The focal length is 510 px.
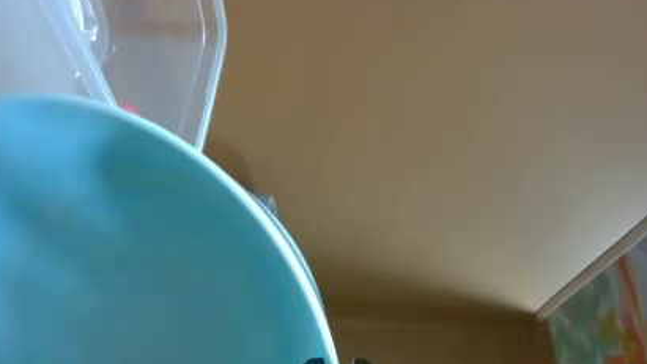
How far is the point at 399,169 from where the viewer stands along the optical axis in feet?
2.586

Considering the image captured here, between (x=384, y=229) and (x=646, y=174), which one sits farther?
(x=384, y=229)

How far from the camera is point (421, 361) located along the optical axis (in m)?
1.254

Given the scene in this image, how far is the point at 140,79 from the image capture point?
37.1 centimetres

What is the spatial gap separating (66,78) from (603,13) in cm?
51.9

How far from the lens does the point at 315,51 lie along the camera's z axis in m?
0.604

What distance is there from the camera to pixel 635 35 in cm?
55.6

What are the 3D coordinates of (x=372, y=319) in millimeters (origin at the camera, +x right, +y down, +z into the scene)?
(127, 353, 1302)

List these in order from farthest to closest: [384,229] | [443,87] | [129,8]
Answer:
1. [384,229]
2. [443,87]
3. [129,8]

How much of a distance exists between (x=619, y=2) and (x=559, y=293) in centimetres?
78.5

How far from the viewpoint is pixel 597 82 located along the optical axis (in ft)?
2.028

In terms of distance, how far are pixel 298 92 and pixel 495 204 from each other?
0.405 metres

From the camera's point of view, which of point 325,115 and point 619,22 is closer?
point 619,22

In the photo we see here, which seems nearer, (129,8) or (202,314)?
(202,314)

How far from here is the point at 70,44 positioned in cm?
36.0

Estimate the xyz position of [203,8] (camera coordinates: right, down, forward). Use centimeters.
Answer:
(-8.6, -12.5, 37.7)

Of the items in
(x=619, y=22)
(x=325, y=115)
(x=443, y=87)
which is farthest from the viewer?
(x=325, y=115)

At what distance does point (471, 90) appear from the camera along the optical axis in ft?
2.097

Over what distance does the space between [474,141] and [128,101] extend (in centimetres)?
50.1

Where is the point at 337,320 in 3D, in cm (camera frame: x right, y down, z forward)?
(3.8, 35.7, 130.4)

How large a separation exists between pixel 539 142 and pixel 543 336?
2.600 feet

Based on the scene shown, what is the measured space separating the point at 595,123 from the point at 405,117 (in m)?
0.258

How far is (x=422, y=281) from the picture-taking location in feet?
3.679
